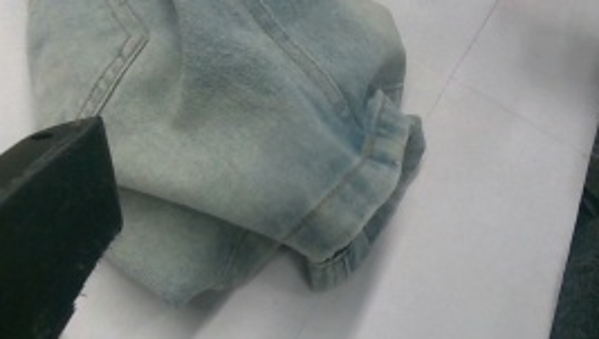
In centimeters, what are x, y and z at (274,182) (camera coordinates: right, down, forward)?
(-0.9, 0.5, 17.6)

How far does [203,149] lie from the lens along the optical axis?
192 mm

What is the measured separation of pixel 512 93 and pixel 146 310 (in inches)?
11.03

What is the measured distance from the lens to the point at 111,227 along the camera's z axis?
0.287 feet

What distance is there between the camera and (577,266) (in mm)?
256

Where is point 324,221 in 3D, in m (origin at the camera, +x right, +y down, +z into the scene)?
(0.009, 0.018, 0.173)

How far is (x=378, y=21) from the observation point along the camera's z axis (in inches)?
9.99

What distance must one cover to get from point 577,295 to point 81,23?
0.901ft

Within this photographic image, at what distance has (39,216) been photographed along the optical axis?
0.069m

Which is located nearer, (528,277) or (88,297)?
(88,297)

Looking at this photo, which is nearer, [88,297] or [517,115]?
[88,297]

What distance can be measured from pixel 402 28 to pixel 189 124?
21.9 centimetres

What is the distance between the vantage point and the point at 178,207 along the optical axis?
0.203 meters

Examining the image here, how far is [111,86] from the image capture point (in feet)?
0.686

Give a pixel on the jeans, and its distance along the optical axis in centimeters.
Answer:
(238,79), 19.1 centimeters

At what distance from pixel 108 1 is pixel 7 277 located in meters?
0.200

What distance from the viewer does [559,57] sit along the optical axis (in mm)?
380

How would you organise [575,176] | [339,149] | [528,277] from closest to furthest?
[339,149]
[528,277]
[575,176]
